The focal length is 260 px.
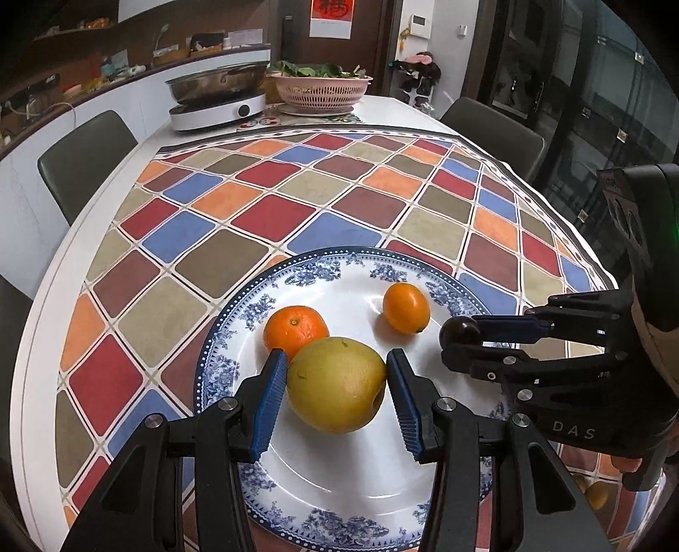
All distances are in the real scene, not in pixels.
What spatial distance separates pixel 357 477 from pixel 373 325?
104 millimetres

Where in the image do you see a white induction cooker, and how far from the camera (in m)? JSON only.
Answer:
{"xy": [217, 113], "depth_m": 0.422}

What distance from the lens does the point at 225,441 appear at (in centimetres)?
5.9

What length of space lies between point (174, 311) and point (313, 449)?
0.486 feet

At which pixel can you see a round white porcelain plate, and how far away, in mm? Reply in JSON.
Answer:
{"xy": [306, 459], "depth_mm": 124}

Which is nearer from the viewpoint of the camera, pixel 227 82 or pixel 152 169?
pixel 152 169

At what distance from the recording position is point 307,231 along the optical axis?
24.8cm

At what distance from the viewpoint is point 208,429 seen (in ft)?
0.20

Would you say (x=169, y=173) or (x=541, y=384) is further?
(x=169, y=173)

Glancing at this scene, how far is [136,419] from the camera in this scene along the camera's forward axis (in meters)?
0.12

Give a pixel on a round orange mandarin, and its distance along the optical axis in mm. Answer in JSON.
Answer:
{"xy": [296, 329], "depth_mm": 144}

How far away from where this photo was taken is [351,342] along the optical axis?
0.11 meters

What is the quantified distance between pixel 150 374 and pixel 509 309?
30.6cm

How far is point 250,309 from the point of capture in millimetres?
176

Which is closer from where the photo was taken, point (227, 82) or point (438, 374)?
point (438, 374)

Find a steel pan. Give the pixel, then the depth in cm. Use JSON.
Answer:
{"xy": [217, 81], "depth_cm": 37.4}

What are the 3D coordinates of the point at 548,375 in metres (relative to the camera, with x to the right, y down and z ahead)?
(0.094, 0.039, 0.083)

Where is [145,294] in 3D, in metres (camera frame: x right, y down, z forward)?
(-0.171, 0.005, 0.188)

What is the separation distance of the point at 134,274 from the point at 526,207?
0.57m

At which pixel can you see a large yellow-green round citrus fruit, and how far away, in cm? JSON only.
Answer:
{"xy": [335, 384], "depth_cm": 9.8}

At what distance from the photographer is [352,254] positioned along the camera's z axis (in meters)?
0.21

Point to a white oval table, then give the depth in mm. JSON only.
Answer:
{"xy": [143, 147], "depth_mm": 427}

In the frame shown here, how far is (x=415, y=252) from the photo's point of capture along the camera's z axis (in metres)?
0.24
